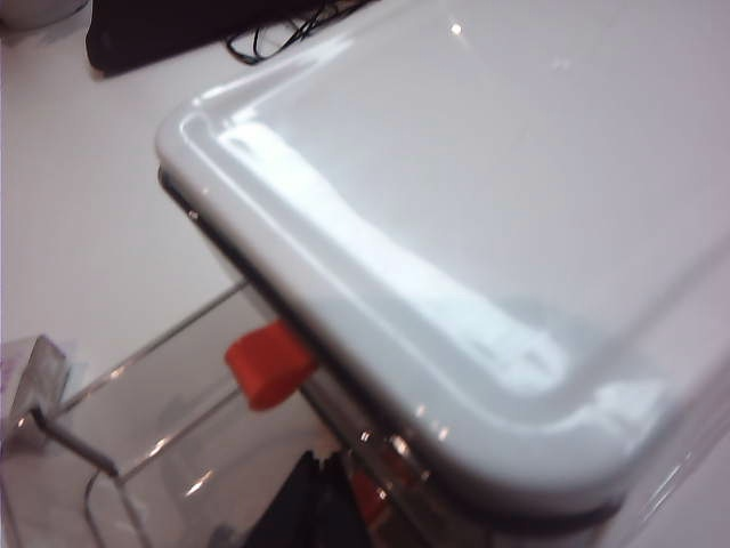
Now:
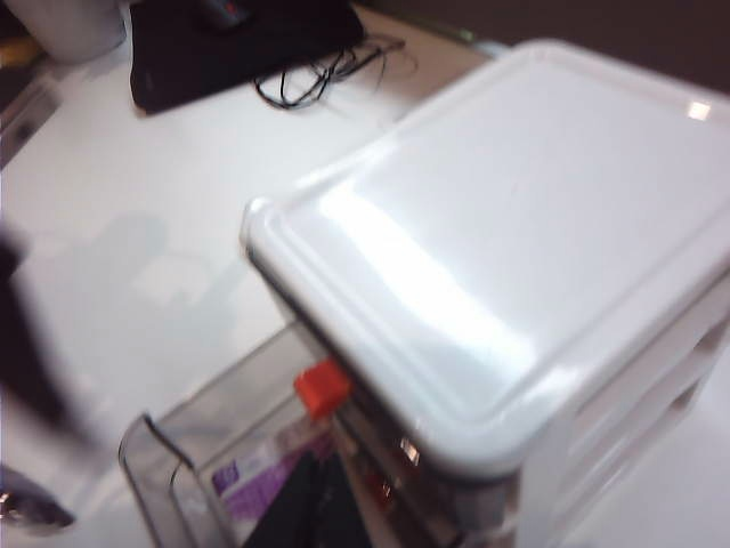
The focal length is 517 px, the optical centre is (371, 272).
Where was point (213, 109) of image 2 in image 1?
[178, 68]
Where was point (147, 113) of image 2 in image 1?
[105, 75]
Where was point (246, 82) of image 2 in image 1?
[217, 41]
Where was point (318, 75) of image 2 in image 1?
[296, 29]
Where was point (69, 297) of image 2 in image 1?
[0, 276]
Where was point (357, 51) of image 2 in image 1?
[340, 5]
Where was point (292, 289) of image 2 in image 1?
[219, 216]
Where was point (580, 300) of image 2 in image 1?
[694, 210]
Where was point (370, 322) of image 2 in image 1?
[338, 258]
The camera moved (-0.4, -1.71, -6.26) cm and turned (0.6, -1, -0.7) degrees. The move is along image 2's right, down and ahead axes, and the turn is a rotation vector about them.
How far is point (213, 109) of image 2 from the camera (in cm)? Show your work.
Same point in image 1: (178, 68)
Lens distortion: small
With the camera's turn undone = (178, 68) rotated by (-0.6, 1, 0.7) degrees = (191, 73)
Disparity in y = 73 - 109 = -36 px
Pixels from centre = 73 - 272 = -199 px
Depth = (focal length * move down - pixels from centre * move ahead) / disparity = (517 * (-1.71) - (-199) * (-6.26)) / (-36) = (-884.07 - 1245.74) / (-36) = -2129.81 / (-36) = 59.2 cm
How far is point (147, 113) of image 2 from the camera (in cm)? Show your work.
Same point in image 1: (105, 75)
Lens distortion: small
With the camera's turn undone = (105, 75) rotated by (-0.6, 1, 0.7) degrees = (120, 80)
Disparity in y = 80 - 113 = -33 px
Pixels from centre = 80 - 272 = -192 px
Depth = (focal length * move down - pixels from centre * move ahead) / disparity = (517 * (-1.71) - (-192) * (-6.26)) / (-33) = (-884.07 - 1201.92) / (-33) = -2085.99 / (-33) = 63.2 cm
